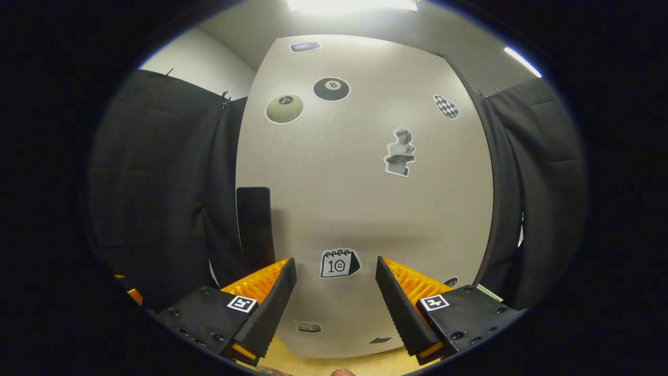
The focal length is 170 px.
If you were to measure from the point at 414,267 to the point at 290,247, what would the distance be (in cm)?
14.5

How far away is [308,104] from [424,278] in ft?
0.693

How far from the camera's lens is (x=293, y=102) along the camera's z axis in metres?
0.156

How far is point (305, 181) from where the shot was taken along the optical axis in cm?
15.6

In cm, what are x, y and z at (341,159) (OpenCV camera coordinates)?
(0.6, -3.6, 15.9)

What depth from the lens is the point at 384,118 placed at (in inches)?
6.44

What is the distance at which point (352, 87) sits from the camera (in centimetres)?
16.2

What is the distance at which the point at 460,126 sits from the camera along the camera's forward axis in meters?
0.174

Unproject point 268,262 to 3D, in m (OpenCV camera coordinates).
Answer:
(-0.061, 0.073, 0.132)

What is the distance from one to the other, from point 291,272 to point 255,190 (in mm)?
88

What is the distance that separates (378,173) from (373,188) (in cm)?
1.7

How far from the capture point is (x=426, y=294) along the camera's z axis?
0.074 m

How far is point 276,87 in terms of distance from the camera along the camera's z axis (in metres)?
0.155

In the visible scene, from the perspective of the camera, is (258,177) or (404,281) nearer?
(404,281)

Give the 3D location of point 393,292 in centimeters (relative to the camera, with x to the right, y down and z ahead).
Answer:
(3.9, 7.7, 8.9)

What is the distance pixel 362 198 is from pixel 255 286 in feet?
0.417

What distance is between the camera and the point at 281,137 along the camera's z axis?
0.154m

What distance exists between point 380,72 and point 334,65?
0.064 metres

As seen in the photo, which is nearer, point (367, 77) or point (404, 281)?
point (404, 281)

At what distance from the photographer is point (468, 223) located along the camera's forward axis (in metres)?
0.174
